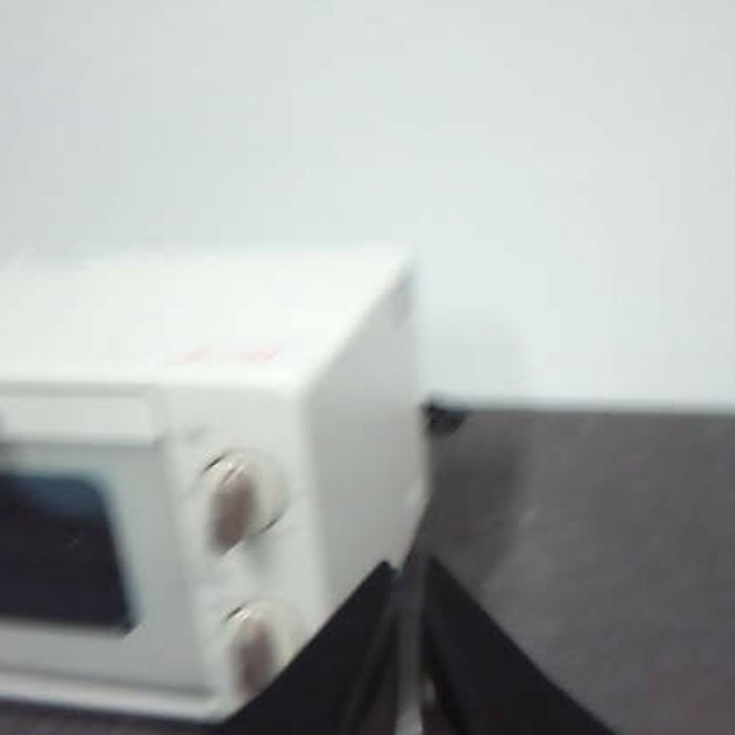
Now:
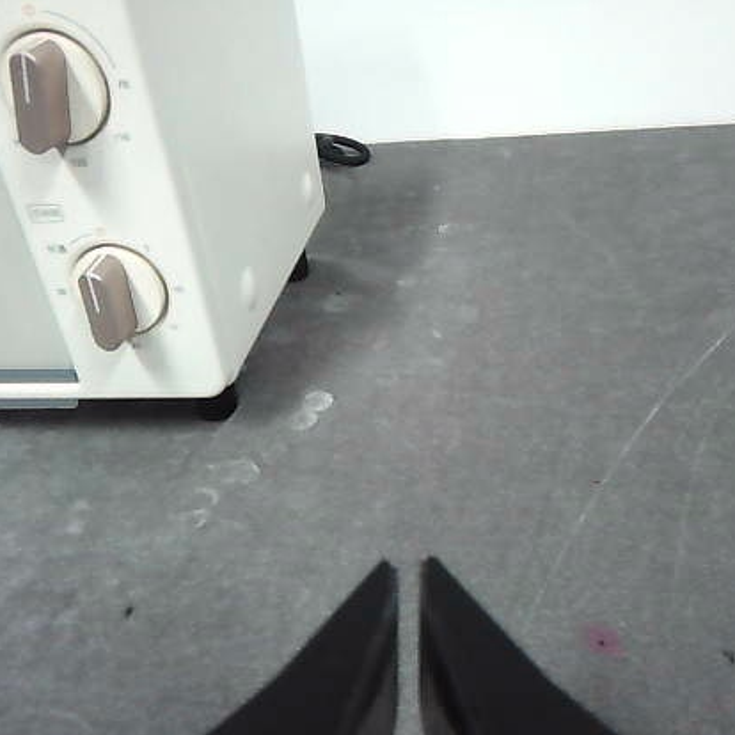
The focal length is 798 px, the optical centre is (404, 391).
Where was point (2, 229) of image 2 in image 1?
[175, 584]
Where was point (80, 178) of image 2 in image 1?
[246, 558]
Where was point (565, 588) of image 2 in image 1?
out of view
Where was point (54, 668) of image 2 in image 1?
out of view
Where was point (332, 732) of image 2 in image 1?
on the gripper
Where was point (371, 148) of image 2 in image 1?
[462, 410]
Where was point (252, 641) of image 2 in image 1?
out of view
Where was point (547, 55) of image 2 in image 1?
[626, 345]
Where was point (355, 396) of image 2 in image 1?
hidden
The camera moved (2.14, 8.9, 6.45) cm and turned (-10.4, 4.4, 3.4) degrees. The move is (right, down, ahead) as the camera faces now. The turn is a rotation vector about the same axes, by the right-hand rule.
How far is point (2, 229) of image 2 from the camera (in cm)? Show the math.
Match in image 1: (175, 584)
Lens distortion: small
Without the rotation = (175, 584) rotated by (10.4, -4.4, -3.4) degrees = (122, 453)
Shift in y = 453 - 229 = 224 px
Pixels from centre = 453 - 391 = 62 px
Depth = (focal length * move down - pixels from centre * move ahead) / shift = (798 * 8.9 - 62 * 6.45) / 224 = (7102.2 - 399.9) / 224 = 6702.3 / 224 = 29.9 cm
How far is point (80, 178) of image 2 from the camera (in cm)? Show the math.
Match in image 1: (246, 558)
Lens distortion: small
Without the rotation = (246, 558) rotated by (10.4, -4.4, -3.4) degrees = (191, 423)
Shift in y = 423 - 178 = 245 px
Pixels from centre = 423 - 391 = 32 px
Depth = (focal length * move down - pixels from centre * move ahead) / shift = (798 * 8.9 - 32 * 6.45) / 245 = (7102.2 - 206.4) / 245 = 6895.8 / 245 = 28.1 cm
